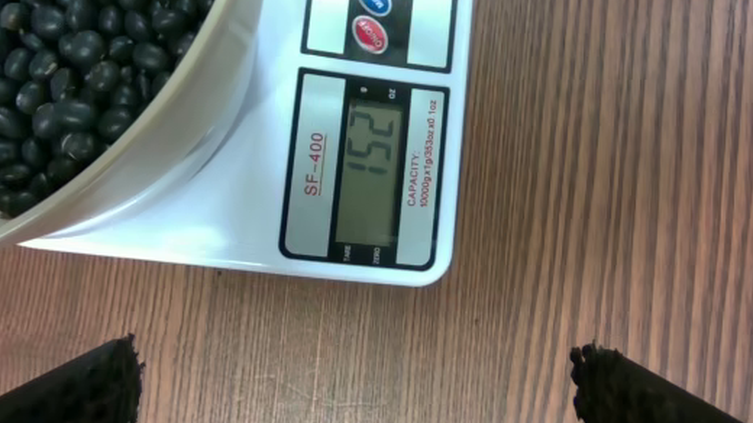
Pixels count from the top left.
move to the white bowl at pixel (188, 115) in tool frame = left: 3.8cm; up: 4.5cm; forward: 2.8cm
side shift to align with the scale at pixel (320, 194) = left: 1.7cm
remaining stroke from the jaw tips to the scale at pixel (320, 194) = 8.0cm
